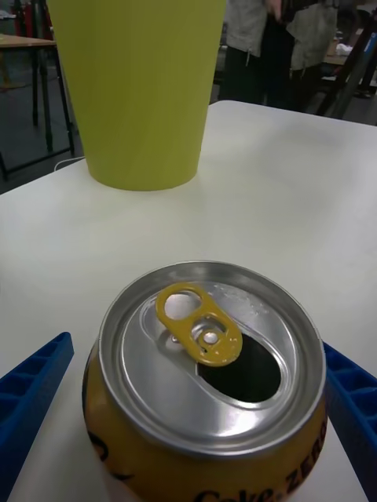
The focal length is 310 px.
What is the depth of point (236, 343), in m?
0.076
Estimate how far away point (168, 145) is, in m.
0.368
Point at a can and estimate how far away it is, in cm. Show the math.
Pixel: (190, 380)
Endpoints: (83, 381), (324, 381)
Size in the image = 324 − 83 = 241 px
Physical size ≈ 5.8 cm
Depth = focal length × physical size ÷ size in the image = 310 × 5.8 ÷ 241 = 7.5 cm
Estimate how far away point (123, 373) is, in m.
0.069
